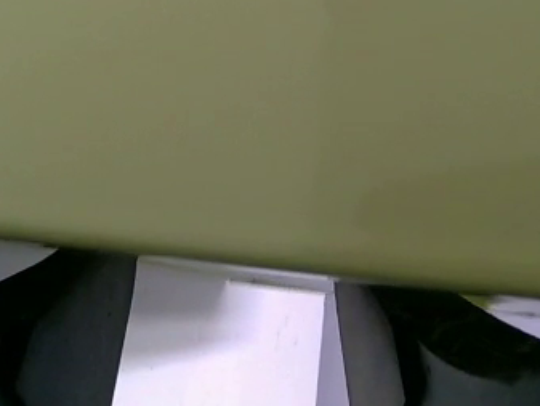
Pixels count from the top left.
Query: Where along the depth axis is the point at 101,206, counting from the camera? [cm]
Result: 5.9 centimeters
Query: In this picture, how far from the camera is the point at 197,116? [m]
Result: 0.058 meters
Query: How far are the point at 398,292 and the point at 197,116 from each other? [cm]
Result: 5.2 centimeters
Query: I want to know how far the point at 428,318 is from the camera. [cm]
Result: 8.6 centimeters
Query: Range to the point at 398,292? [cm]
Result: 9.7 centimeters
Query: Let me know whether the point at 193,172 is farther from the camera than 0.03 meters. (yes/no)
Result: yes
